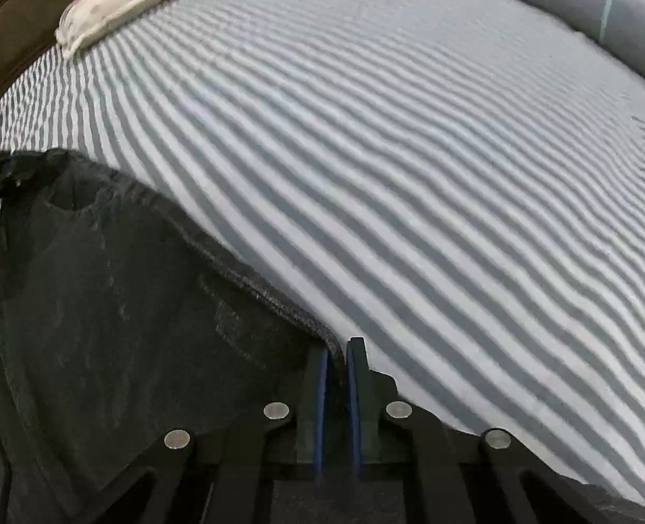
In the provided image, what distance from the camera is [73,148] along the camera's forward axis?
0.865 ft

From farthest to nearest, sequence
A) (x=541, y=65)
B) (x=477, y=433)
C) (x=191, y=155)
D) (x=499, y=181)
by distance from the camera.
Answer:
1. (x=541, y=65)
2. (x=191, y=155)
3. (x=499, y=181)
4. (x=477, y=433)

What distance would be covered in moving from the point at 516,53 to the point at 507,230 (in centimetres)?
27.4

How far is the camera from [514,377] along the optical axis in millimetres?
147

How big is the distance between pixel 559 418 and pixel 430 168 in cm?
18.2

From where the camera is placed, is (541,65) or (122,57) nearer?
(541,65)

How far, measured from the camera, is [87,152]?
25.7 centimetres

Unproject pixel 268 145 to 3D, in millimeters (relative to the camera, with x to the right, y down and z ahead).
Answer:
(-41, -86, 227)

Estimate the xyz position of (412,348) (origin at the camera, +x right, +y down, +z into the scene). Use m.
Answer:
(0.047, 0.045, 0.160)

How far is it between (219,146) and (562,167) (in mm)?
276

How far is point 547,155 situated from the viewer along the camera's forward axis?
0.208 meters

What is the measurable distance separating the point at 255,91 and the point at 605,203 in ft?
1.046

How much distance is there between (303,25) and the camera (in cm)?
31.5

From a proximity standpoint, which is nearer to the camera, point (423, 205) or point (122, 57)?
point (423, 205)

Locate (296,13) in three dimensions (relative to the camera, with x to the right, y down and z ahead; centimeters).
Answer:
(-3.9, -32.8, 33.4)

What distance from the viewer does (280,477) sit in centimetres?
6.5

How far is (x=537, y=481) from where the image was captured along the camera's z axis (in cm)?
4.8

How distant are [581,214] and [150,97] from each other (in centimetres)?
41.6

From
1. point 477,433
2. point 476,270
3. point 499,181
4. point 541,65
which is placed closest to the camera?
point 477,433

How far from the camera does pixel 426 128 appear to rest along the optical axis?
22.4cm

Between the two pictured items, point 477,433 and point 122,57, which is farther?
point 122,57

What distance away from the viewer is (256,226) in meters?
0.199
